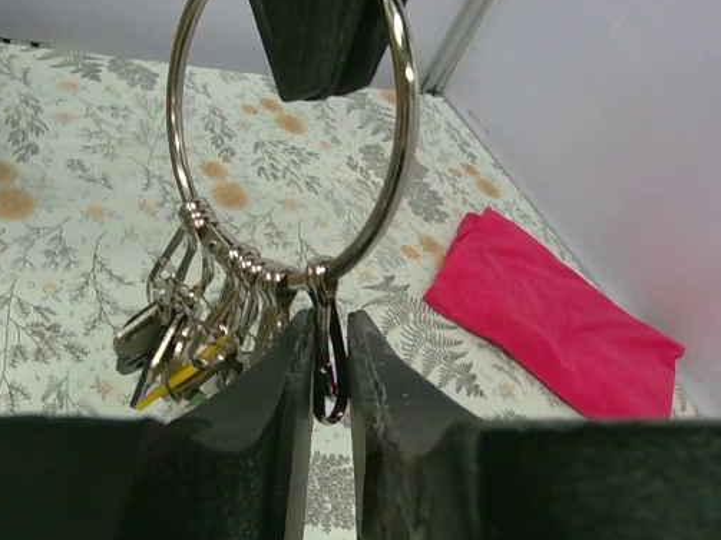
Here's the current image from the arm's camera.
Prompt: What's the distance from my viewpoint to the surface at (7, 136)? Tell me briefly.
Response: The surface at (7, 136) lies at roughly 0.507 m from the camera.

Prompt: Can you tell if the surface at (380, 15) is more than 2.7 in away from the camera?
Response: yes

